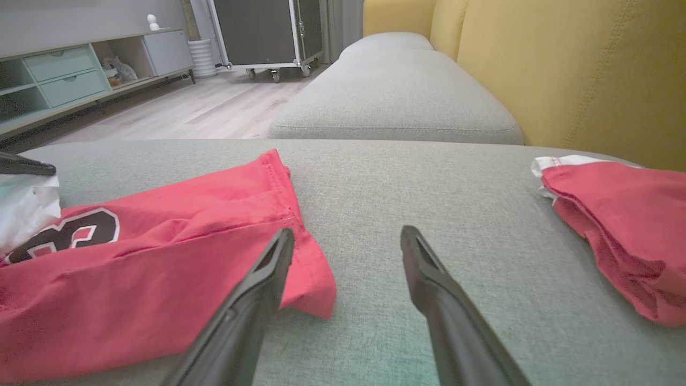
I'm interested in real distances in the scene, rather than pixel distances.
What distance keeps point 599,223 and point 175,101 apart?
267.8 centimetres

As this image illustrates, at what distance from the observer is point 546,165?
222 mm

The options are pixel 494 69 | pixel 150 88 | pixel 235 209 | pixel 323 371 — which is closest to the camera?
pixel 323 371

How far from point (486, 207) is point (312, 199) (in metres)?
0.151

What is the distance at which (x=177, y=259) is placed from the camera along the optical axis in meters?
0.142

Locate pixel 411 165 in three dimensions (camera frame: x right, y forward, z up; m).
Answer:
(0.075, 0.292, 0.054)

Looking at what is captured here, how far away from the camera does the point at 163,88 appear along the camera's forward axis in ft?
8.474

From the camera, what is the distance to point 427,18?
7.072 ft

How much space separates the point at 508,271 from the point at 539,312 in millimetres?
30

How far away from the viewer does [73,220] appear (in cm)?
19.4

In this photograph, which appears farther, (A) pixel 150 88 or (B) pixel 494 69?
(A) pixel 150 88

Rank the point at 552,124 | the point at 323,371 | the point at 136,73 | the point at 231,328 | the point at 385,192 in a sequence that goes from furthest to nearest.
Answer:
the point at 136,73
the point at 552,124
the point at 385,192
the point at 323,371
the point at 231,328

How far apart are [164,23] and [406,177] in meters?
3.523

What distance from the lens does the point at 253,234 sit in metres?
0.161

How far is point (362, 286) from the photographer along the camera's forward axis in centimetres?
16.5

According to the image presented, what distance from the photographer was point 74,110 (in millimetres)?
1879

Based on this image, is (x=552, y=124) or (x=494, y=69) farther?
(x=494, y=69)

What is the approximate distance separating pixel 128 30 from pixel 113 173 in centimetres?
299.3

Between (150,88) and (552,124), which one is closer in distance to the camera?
(552,124)

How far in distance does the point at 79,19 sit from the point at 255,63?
131.6 centimetres

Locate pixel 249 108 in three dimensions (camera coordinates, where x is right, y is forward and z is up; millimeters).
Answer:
(-667, 1864, 755)

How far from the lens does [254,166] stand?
0.794ft

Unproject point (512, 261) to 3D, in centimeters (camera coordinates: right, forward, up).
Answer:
(11.5, 17.8, -3.2)
